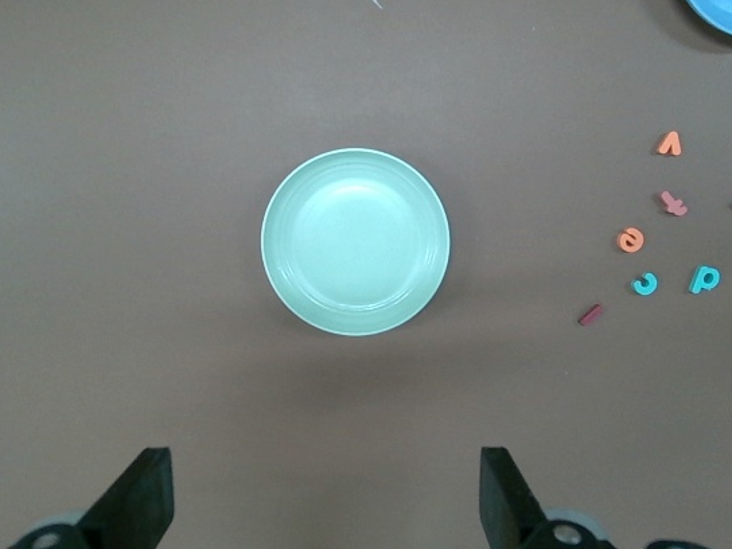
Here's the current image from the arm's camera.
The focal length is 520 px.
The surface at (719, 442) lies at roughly 60.8 cm from the camera.
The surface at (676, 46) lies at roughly 53.4 cm from the camera.
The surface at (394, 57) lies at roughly 53.8 cm from the camera.
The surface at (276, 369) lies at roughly 59.6 cm from the camera.
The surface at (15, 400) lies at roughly 60.4 cm from the camera.
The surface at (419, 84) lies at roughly 54.2 cm from the camera.
